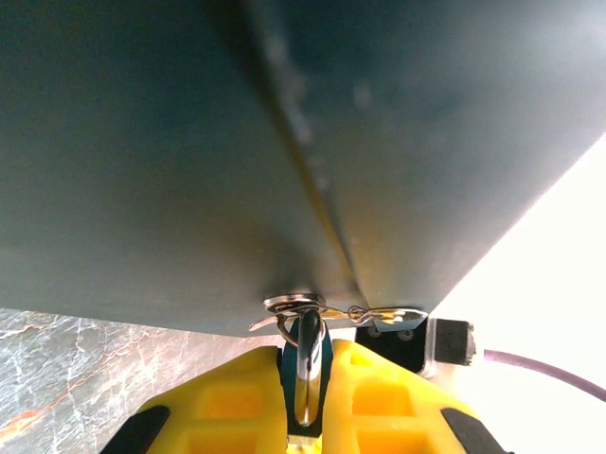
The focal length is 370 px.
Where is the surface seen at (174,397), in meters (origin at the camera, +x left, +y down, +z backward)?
(0.022, 0.030, -0.066)

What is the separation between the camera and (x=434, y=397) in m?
0.065

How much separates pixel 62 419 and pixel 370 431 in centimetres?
12.6

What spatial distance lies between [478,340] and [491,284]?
46.6 cm

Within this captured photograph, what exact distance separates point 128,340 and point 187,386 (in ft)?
0.332

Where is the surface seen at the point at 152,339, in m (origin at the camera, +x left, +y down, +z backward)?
(0.068, 0.052, -0.173)

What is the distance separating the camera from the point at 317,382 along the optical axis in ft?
0.227

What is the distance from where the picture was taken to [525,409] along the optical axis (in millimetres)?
554

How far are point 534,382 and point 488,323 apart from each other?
102 millimetres

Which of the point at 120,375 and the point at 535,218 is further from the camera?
the point at 535,218

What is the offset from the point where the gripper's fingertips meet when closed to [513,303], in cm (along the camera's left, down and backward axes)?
(-34.6, 8.7, -50.3)

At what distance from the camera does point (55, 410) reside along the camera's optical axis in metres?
0.128

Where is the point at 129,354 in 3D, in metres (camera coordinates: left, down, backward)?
(0.073, 0.054, -0.159)

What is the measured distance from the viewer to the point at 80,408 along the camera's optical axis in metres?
0.138

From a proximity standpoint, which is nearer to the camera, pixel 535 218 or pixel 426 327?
pixel 426 327

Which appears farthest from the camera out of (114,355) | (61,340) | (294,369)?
(114,355)

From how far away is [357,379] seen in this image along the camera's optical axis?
2.83 inches

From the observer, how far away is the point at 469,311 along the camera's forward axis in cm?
61.0

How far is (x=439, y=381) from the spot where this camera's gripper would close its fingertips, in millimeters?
133

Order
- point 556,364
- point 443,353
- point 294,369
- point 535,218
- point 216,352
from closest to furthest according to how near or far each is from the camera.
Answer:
1. point 294,369
2. point 443,353
3. point 216,352
4. point 556,364
5. point 535,218

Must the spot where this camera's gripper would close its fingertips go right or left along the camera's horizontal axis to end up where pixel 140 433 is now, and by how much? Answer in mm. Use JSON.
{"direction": "left", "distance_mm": 25}

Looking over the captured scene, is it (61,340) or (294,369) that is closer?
(294,369)

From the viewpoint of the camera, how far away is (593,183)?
0.599 meters

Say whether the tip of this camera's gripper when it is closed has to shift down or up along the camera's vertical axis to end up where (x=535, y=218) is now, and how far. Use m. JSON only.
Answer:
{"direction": "up", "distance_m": 0.051}

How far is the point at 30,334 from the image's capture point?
11.3 cm

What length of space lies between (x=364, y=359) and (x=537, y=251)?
0.643 meters
